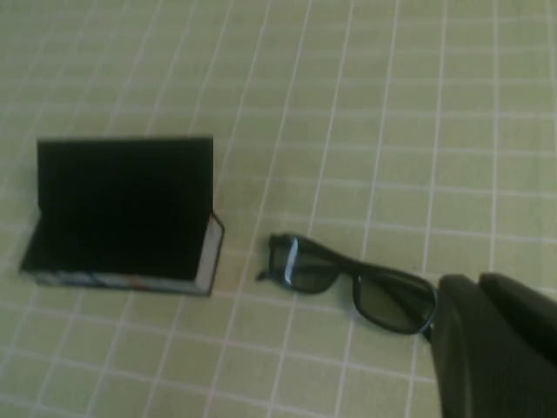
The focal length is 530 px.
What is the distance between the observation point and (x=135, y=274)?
43.9 cm

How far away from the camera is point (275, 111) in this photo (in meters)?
0.546

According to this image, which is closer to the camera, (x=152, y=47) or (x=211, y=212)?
(x=211, y=212)

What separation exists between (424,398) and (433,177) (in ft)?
0.615

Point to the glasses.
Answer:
(392, 301)

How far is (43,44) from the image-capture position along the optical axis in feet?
2.334

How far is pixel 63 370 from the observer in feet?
1.486

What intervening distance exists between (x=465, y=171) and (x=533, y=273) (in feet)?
0.344

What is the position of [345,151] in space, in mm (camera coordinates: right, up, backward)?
(65, 65, -499)

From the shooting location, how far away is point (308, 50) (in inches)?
22.81

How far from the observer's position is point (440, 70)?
52.0cm

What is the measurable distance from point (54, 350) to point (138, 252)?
0.118m

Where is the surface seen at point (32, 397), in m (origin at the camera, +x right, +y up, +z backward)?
(-0.205, -0.149, -0.447)

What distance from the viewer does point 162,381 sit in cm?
42.7

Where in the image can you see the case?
[123, 213]

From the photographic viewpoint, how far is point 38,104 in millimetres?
649

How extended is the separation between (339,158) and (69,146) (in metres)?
0.245

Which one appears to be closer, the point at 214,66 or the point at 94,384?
the point at 94,384

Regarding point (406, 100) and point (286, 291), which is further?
point (406, 100)
